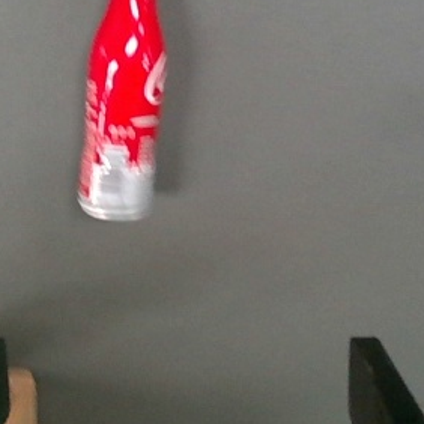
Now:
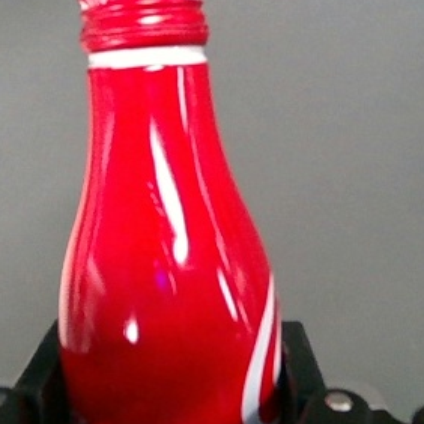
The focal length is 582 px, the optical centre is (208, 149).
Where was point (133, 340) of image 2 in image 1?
moved
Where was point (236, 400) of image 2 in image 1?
moved
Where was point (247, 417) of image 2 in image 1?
moved
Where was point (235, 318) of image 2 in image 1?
moved
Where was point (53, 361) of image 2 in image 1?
on the gripper
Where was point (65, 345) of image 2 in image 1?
on the gripper
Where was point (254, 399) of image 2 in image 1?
moved
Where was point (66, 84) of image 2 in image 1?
out of view
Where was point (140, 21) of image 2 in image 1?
moved
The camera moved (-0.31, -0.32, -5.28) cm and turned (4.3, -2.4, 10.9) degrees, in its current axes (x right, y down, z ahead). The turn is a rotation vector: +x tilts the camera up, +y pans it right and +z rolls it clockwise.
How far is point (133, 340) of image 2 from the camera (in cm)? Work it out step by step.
Match in image 1: it moved, so can't triangulate
Estimated depth ≈ 11.3 cm
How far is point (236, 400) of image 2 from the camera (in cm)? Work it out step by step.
Match in image 1: it moved, so can't triangulate
Estimated depth ≈ 11.6 cm
